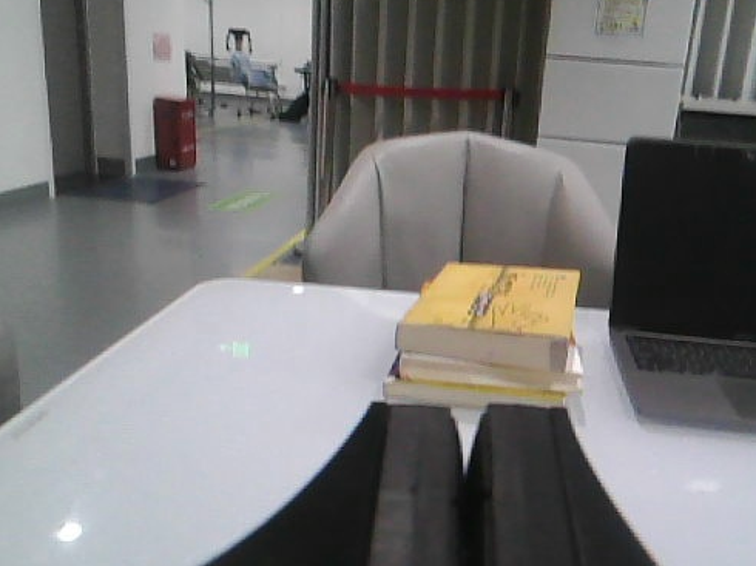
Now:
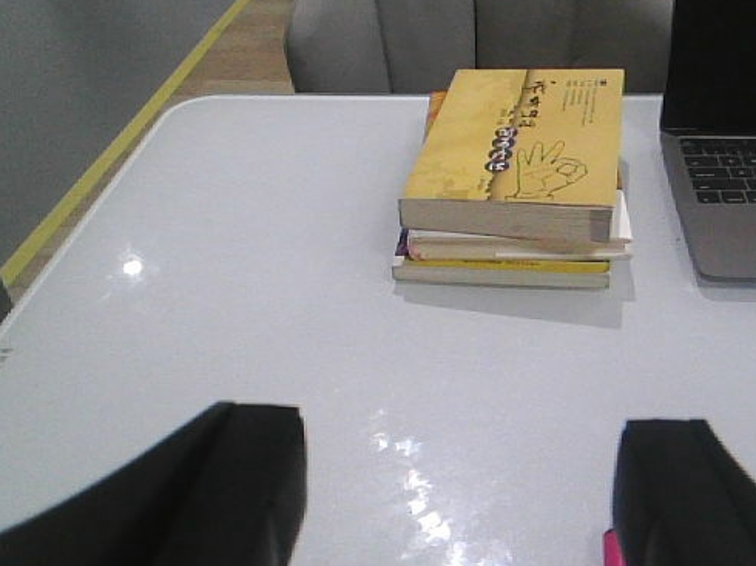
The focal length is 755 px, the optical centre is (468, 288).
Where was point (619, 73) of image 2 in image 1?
[575, 272]
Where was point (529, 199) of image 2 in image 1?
[502, 330]
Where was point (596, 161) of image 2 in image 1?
[555, 316]
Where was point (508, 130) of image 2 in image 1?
[487, 295]
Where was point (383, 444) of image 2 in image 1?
hidden
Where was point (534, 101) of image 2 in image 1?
[508, 282]
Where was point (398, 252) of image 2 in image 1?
[390, 373]
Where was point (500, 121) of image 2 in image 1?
[481, 290]
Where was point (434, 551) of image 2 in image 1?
hidden
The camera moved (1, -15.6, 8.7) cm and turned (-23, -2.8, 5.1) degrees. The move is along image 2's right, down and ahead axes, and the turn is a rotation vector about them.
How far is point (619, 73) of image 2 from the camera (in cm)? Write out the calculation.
In image 1: (575, 272)
Lens distortion: small
Corrected for the turn = (575, 272) rotated by (23, 2.8, -5.1) degrees = (609, -66)
Disparity in y = -66 − 73 = -139 px
Pixels from centre = -66 − 288 = -354 px
Depth = (focal length × move down − pixels from centre × move ahead) ÷ disparity = (755 × (-15.6) − (-354) × 8.7) ÷ (-139) = (-11778 − (-3079.8)) ÷ (-139) = -8698.2 ÷ (-139) = 62.6 cm
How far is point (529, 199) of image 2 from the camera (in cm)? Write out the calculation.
In image 1: (502, 330)
Lens distortion: small
Corrected for the turn = (502, 330) rotated by (23, 2.8, -5.1) degrees = (532, 11)
Disparity in y = 11 − 199 = -188 px
Pixels from centre = 11 − 288 = -277 px
Depth = (focal length × move down − pixels from centre × move ahead) ÷ disparity = (755 × (-15.6) − (-277) × 8.7) ÷ (-188) = (-11778 − (-2409.9)) ÷ (-188) = -9368.1 ÷ (-188) = 49.8 cm
